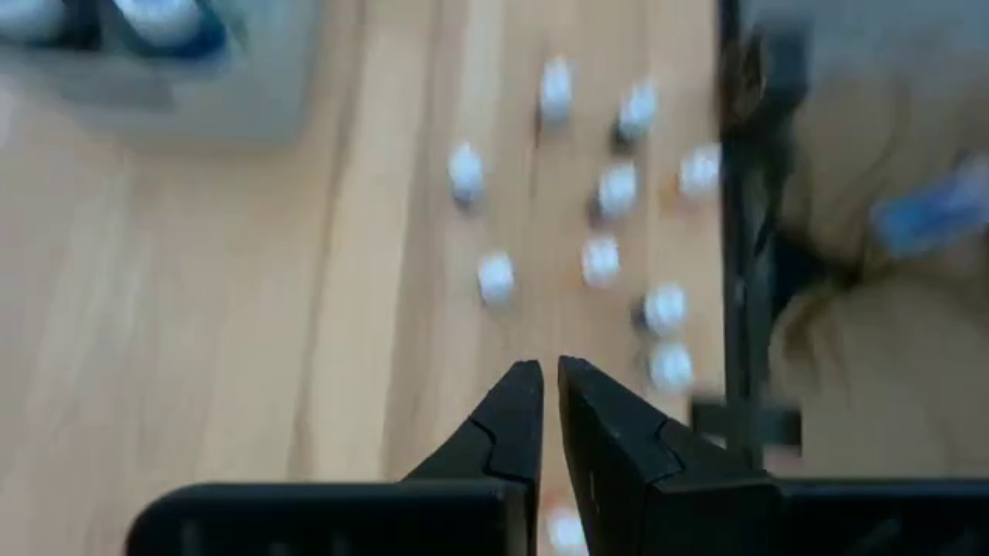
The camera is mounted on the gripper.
- left/right shift for the bottles at (x=617, y=189): Right: 1.9 in.
- viewer distance to the bottles at (x=617, y=189): 9.9 in.
- tool-frame up/down offset to the bottles at (x=617, y=189): Up: 0.6 in.
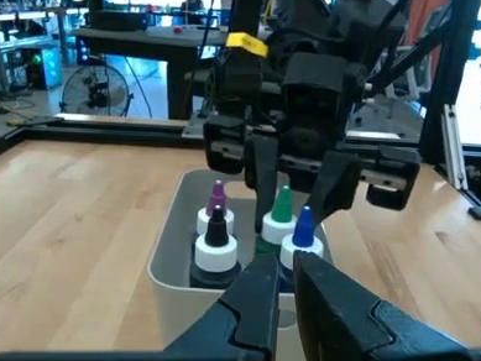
- left/right shift for the tray at (x=171, y=268): Left: 2.8 in.
- viewer distance to the tray at (x=171, y=268): 12.7 in.
- tool-frame up/down offset to the tray at (x=171, y=268): Down: 4.4 in.
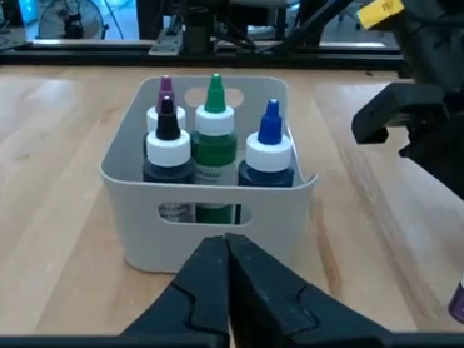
- viewer distance to the white bin at (x=210, y=200): 9.6 in.
